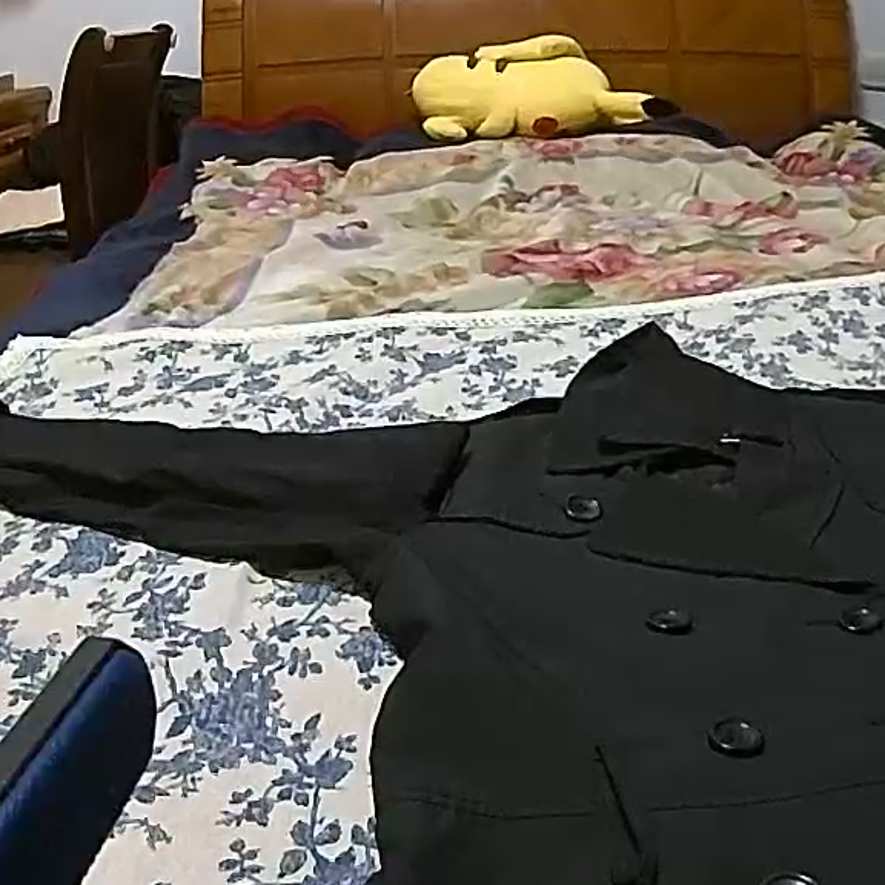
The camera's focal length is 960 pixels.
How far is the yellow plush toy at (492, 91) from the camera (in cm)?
186.2
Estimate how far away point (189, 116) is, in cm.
182.1
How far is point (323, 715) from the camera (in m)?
0.41
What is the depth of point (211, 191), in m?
1.56
